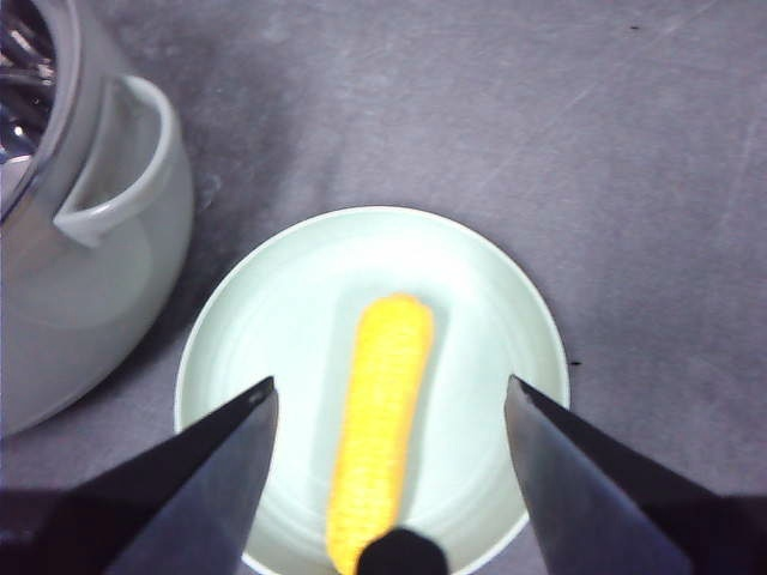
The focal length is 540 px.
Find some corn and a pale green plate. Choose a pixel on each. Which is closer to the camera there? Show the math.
Corn: at (396, 328), depth ≈ 27.2 cm
Pale green plate: at (281, 318), depth ≈ 31.3 cm
Comparison: 27.2 < 31.3
Closer to the camera: corn
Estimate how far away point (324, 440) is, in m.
0.29
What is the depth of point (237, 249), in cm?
33.9
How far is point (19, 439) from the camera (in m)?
0.30
